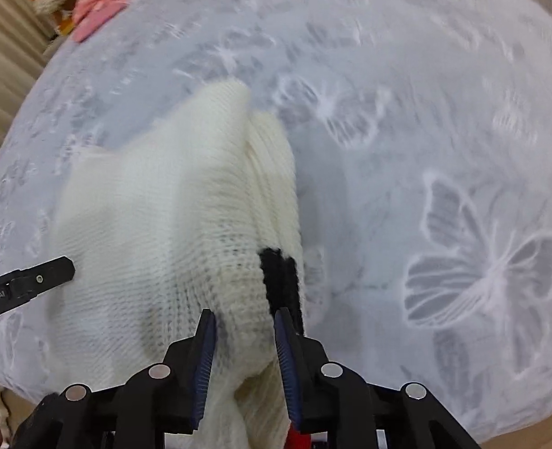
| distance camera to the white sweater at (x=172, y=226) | 0.15 meters |
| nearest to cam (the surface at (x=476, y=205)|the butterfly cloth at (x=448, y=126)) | the surface at (x=476, y=205) |
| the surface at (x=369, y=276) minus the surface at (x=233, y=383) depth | 0.06 meters |
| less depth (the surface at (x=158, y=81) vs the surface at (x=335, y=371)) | the surface at (x=335, y=371) |
